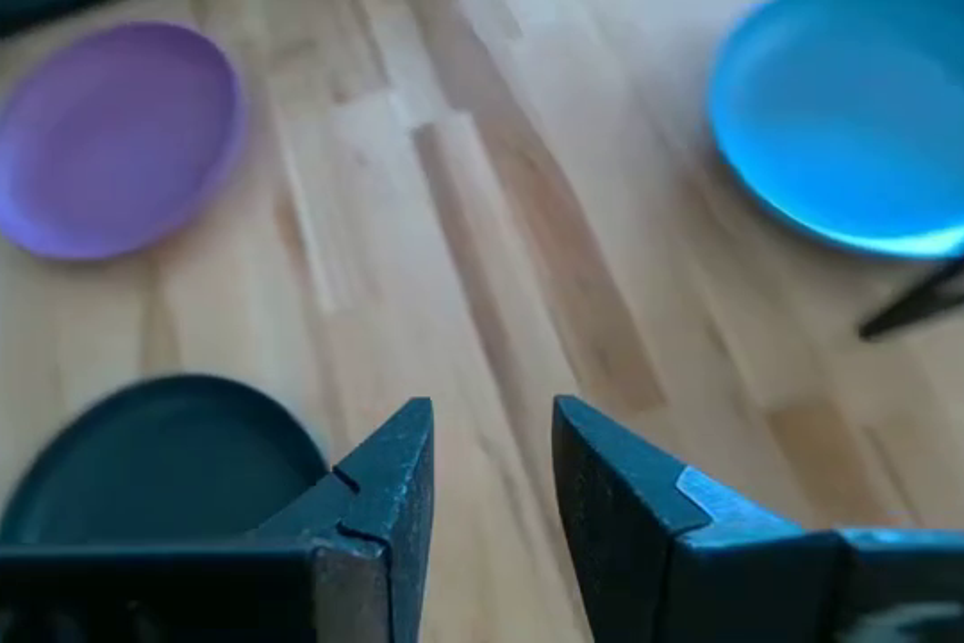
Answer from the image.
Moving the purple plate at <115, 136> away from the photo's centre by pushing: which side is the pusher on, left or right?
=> right
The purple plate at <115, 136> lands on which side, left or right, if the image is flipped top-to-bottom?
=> left
